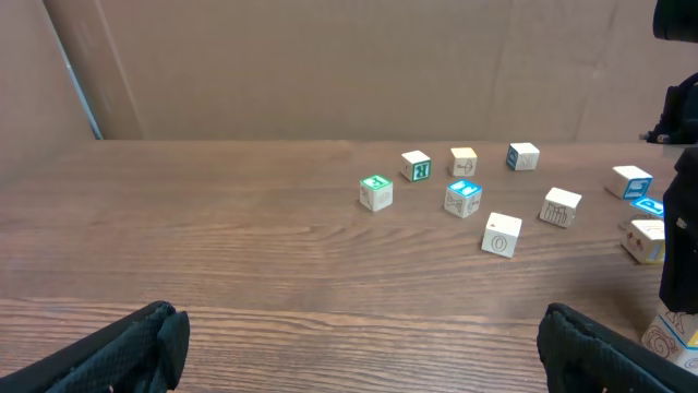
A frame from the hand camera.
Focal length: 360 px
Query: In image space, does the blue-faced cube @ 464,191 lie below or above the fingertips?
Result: Above.
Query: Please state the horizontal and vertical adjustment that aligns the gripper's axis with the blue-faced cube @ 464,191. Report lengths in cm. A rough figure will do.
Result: Right 13 centimetres, down 10 centimetres.
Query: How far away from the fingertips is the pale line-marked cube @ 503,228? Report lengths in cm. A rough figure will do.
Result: Approximately 29 centimetres.
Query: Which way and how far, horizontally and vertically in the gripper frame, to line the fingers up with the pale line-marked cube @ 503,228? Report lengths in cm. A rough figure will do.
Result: Right 15 centimetres, down 11 centimetres.
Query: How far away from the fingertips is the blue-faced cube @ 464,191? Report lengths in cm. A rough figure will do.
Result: Approximately 34 centimetres.
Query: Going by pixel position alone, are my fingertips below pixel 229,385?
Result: No.
